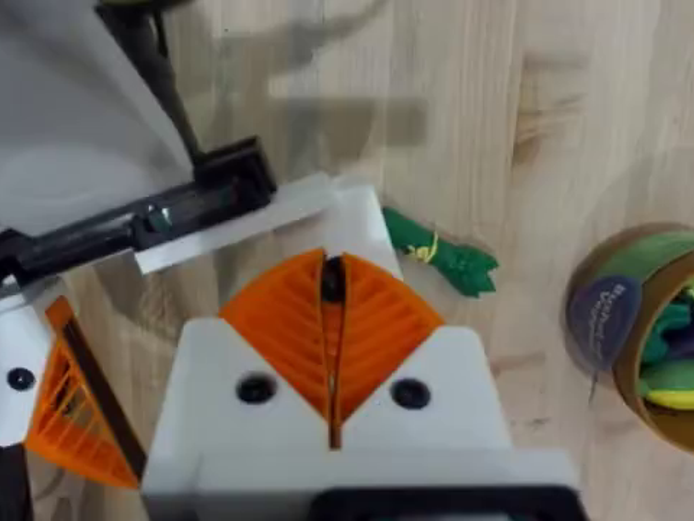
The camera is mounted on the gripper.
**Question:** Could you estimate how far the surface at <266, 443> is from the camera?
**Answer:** 12.5 centimetres.

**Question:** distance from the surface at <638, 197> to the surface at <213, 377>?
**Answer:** 37.3 centimetres.

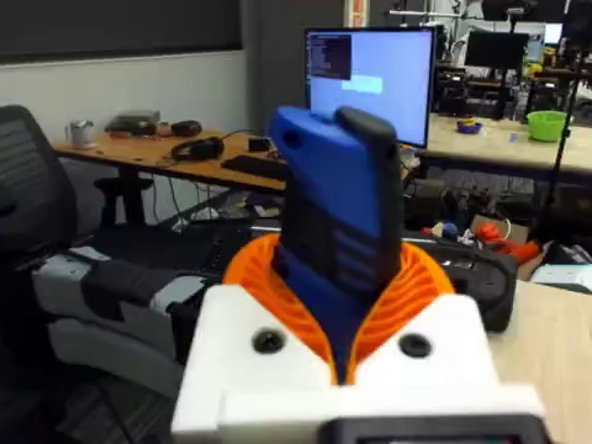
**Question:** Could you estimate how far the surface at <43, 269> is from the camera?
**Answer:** 45.9 centimetres.

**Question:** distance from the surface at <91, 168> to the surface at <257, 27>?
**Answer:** 151.7 centimetres.

